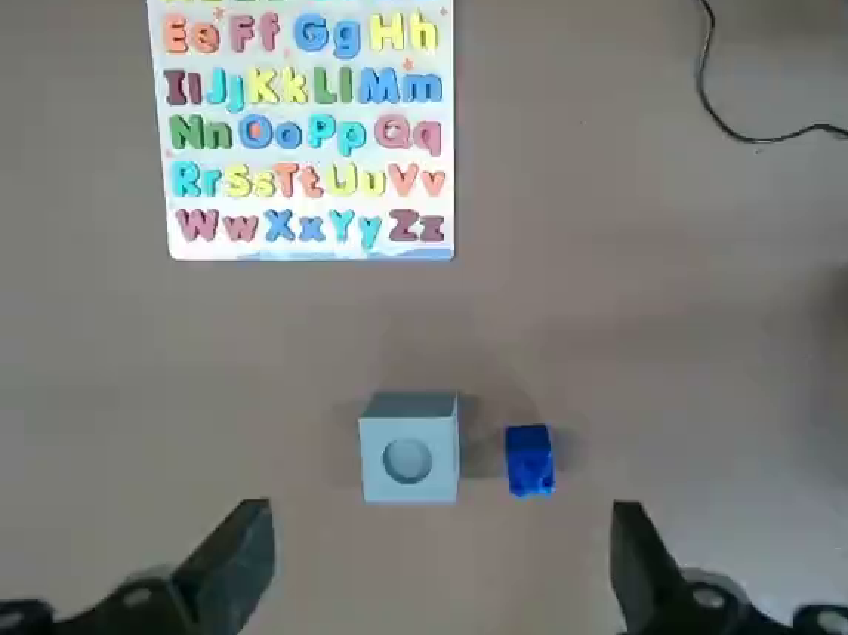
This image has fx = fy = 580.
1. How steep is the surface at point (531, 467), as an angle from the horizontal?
49°
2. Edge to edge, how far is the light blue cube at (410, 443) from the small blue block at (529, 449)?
5 cm
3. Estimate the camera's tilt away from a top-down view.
13°
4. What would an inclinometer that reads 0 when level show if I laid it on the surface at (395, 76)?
0°
